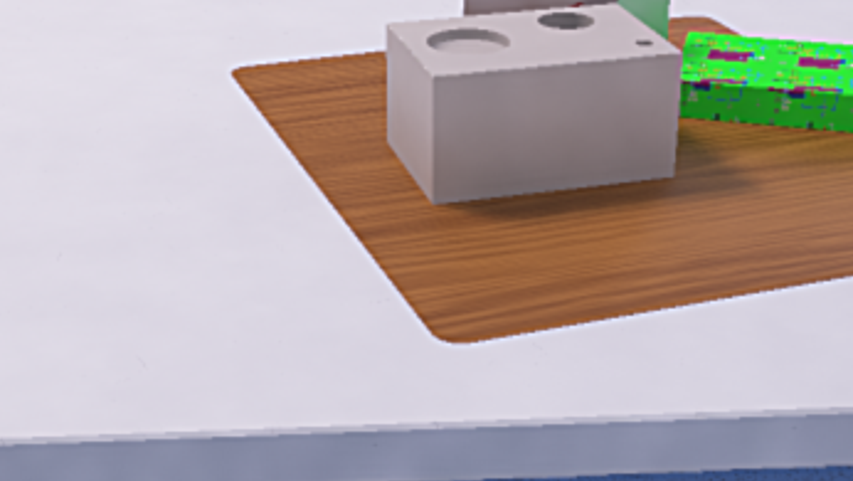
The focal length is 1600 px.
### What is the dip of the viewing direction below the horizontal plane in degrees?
25°.

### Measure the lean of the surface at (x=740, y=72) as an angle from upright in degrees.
89°.

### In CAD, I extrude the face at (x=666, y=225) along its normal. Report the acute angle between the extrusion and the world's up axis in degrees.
0°.

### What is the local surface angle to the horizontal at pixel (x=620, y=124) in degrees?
90°.

